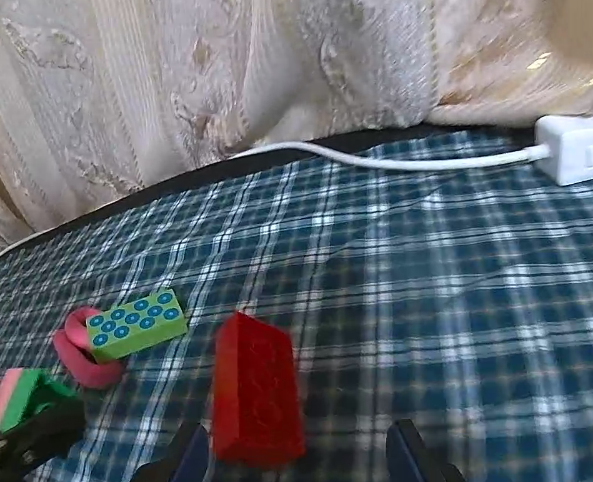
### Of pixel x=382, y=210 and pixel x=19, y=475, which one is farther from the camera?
Pixel x=382, y=210

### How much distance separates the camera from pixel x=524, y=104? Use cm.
24.8 centimetres

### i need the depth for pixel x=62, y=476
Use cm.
15.9 centimetres

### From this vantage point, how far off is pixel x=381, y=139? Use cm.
33.2 centimetres

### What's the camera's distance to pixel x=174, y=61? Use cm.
32.8 centimetres

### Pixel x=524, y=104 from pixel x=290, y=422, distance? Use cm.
27.8 centimetres

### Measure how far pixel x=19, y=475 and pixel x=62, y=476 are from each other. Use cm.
9.1 centimetres

